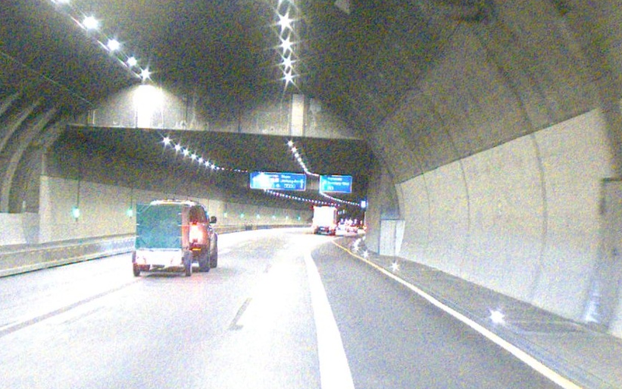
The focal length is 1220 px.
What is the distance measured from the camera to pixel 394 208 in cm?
5507

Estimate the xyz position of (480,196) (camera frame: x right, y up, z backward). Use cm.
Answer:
(420, -4, -3019)

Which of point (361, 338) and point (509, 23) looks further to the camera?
point (509, 23)

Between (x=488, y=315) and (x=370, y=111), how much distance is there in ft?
83.0

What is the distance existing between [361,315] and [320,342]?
191 inches

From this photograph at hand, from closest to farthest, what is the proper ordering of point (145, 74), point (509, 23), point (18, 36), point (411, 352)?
1. point (411, 352)
2. point (509, 23)
3. point (18, 36)
4. point (145, 74)

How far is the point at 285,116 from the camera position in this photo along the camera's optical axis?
5597cm

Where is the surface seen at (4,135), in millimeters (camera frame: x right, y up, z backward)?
(-12066, 2222, -48484)

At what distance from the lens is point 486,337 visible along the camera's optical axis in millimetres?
16992

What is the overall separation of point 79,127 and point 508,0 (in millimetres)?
39699

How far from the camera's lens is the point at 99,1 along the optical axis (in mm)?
37761

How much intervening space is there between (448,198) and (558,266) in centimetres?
1588

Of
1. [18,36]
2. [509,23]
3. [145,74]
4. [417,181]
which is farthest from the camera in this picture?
[145,74]

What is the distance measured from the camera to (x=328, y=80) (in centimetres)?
4679

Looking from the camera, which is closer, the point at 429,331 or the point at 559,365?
the point at 559,365

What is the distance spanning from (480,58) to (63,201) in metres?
41.1

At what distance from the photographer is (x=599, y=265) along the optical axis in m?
18.0

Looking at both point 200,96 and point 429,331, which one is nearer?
point 429,331

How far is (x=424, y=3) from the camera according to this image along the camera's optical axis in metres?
23.8

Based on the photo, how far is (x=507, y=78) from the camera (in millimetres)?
22097

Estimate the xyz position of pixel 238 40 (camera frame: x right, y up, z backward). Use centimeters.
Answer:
(-274, 555, -4642)

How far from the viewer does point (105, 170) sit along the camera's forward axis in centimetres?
7346

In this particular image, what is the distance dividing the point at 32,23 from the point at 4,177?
15249mm
